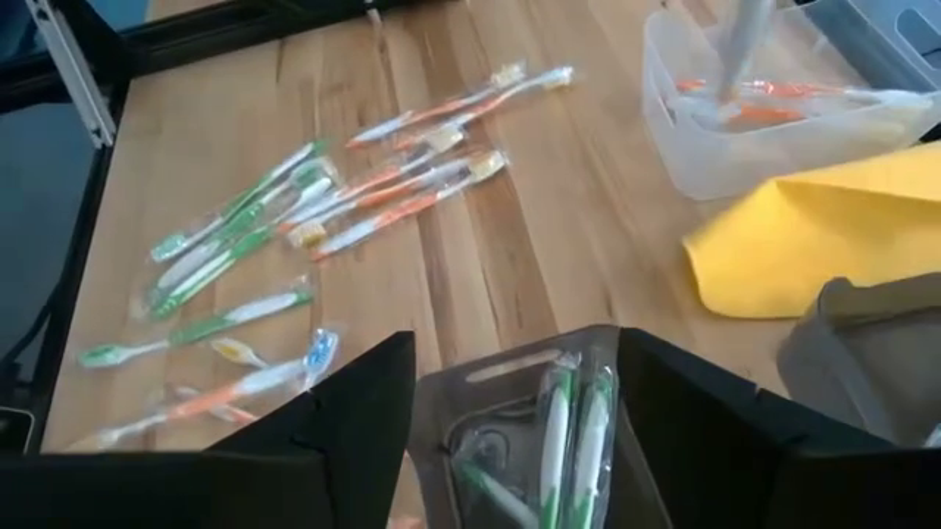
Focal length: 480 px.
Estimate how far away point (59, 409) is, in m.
0.37
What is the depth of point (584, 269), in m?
0.36
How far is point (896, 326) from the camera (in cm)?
31.0
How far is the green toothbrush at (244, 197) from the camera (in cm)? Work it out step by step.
Real size ≈ 18.4 cm
Edge pixels: (153, 259), (324, 145)
Size in pixels = √((324 - 153)² + (259 - 145)²) = 206 px
Distance = focal length × real size / size in pixels = 480 × 18.4 / 206 = 42.9 cm
